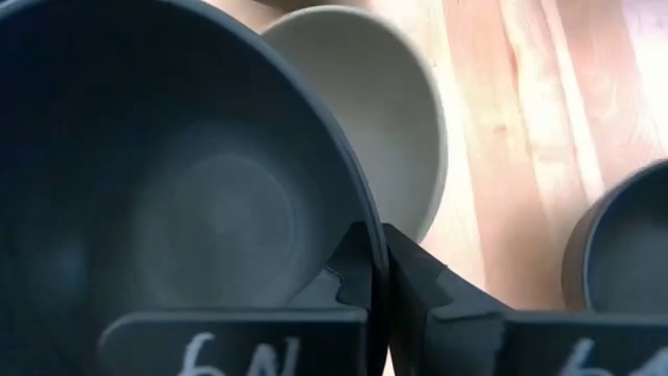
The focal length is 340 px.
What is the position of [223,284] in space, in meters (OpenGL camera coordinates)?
(-0.046, -0.041, -0.142)

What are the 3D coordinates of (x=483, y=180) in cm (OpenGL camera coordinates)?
(11.7, 0.6, -26.1)

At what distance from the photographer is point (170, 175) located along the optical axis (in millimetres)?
144

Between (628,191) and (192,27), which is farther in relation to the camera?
(628,191)

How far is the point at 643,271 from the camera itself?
0.23 metres

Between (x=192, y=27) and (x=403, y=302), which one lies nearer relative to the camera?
(x=403, y=302)

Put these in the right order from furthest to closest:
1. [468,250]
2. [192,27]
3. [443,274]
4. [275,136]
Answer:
[468,250] → [275,136] → [192,27] → [443,274]

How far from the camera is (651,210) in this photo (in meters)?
0.22

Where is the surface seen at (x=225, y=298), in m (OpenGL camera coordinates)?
(-0.045, -0.046, -0.141)

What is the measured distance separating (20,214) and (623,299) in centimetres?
33.8

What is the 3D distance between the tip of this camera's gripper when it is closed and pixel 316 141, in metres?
0.04

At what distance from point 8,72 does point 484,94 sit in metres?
0.29

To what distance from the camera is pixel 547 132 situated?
0.869 feet

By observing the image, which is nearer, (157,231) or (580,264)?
(157,231)

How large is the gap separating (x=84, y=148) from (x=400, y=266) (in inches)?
5.22

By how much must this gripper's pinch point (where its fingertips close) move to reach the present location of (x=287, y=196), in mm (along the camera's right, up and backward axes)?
(-29, 15, -29)

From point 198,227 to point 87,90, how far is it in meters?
0.07

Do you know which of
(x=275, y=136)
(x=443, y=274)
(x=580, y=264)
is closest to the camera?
(x=443, y=274)

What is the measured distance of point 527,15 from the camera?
0.955 ft

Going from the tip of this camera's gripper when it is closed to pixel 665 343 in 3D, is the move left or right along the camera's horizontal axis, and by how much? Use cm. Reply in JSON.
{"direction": "right", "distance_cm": 2.3}

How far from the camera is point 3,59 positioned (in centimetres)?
10.4

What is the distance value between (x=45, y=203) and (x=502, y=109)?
0.978 feet

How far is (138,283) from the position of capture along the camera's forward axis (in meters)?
0.14

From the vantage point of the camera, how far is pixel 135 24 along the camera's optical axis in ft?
0.34

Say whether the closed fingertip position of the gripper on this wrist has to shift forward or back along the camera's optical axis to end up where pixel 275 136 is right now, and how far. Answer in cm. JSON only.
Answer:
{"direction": "forward", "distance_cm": 2.0}

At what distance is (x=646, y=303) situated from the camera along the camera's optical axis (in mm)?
223

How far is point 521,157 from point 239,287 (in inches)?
9.16
